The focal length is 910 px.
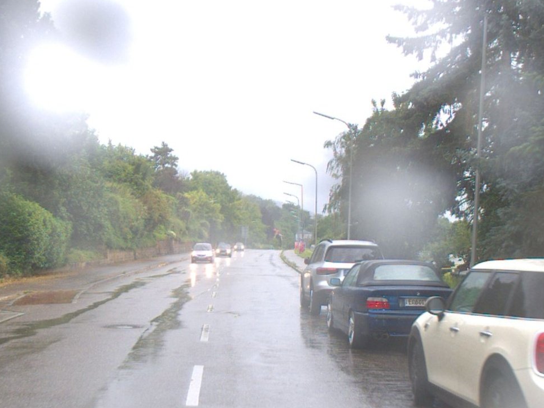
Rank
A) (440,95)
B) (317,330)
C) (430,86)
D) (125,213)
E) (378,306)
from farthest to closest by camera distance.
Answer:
(125,213), (430,86), (440,95), (317,330), (378,306)

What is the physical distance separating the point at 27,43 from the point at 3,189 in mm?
6278

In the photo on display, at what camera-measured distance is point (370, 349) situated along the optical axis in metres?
13.7

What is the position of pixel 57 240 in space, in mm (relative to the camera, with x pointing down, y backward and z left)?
(1490, -38722, 9203)

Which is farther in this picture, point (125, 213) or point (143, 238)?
point (143, 238)

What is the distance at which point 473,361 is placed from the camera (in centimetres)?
743

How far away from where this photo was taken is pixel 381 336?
13.5 meters

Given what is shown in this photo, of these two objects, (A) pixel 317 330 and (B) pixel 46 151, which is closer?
(A) pixel 317 330

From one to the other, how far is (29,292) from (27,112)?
29.8 ft

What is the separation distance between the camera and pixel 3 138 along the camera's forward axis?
3512cm

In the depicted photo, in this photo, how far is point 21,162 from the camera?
38307 mm

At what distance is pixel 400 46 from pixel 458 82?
229cm

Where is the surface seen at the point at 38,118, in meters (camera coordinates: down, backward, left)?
(-3.52, -39.28, 10.12)

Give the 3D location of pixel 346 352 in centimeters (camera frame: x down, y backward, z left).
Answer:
(207, -1334, -108)

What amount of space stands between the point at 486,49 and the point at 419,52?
4884mm

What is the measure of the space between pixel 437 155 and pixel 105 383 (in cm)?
2221

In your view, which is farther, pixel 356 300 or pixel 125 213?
pixel 125 213

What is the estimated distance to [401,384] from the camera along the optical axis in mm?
13275

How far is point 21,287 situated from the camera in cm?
3128

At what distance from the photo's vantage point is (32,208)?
35586 millimetres

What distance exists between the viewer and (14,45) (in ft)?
123

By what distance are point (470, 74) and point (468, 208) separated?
4148 millimetres

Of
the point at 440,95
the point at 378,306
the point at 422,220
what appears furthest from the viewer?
the point at 422,220
